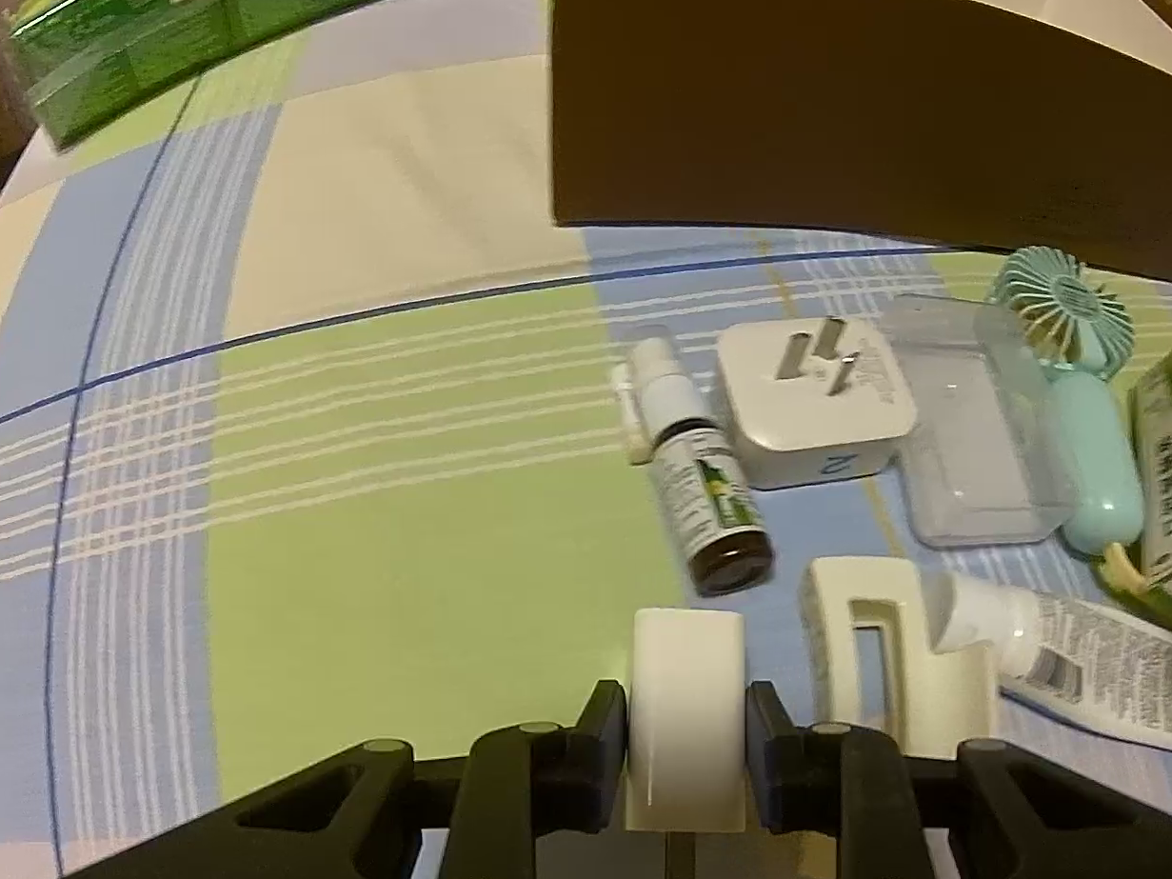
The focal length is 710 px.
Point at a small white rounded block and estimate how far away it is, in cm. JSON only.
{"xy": [687, 682], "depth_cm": 14.3}
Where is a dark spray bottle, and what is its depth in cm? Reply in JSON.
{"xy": [706, 491], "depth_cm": 19.4}
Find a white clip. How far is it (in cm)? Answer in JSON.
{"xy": [897, 653], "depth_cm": 18.1}
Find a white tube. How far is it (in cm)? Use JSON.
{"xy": [1106, 672], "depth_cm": 19.8}
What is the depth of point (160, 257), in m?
0.232
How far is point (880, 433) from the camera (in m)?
0.208
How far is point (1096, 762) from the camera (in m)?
0.196
